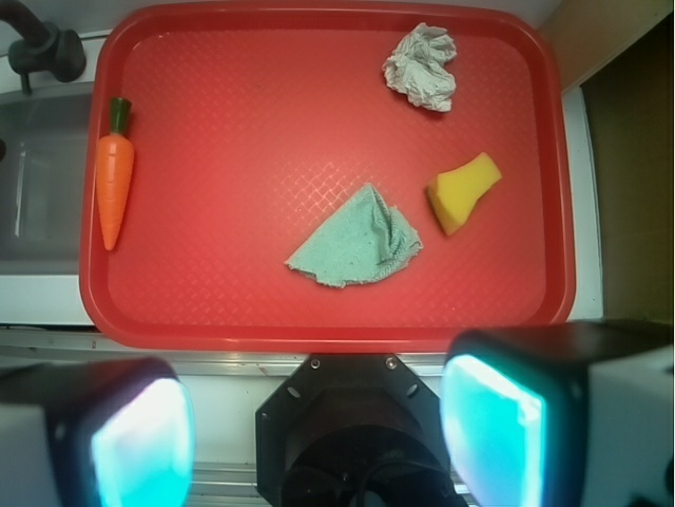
What's the distance to the blue-green cloth located at [359, 241] from the camera position in metres? Round it. Digits only.
0.28
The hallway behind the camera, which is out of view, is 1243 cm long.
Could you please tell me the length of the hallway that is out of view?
The hallway is 1243 cm long.
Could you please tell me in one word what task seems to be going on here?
Sorting
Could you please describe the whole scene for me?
A red tray sits beside a grey sink, holding a toy-like carrot, a crumpled piece of paper, a yellow foam-like piece and a folded green cloth. Two gripper fingers with glowing cyan-white surfaces are visible at the bottom of the view.
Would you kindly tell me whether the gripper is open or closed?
It is open.
Estimate depth: the yellow sponge located at [462, 193]. Give it in metres. Round it. Digits only.
0.27
